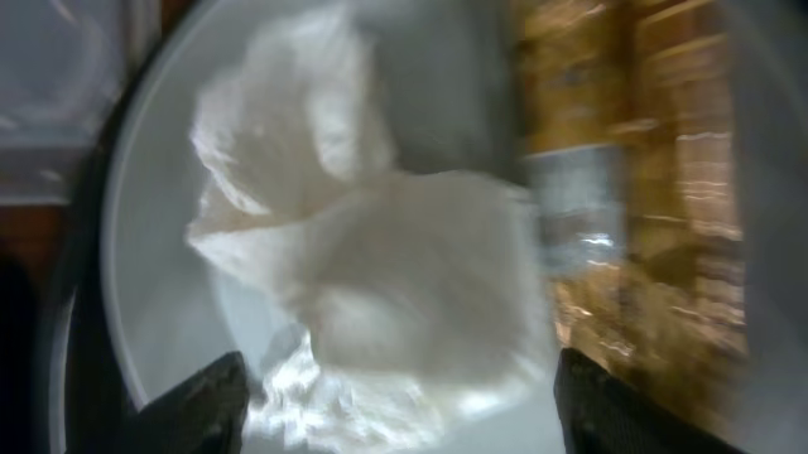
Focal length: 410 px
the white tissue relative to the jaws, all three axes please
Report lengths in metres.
0.003 m left, 0.026 m up and 0.010 m forward, gripper frame.
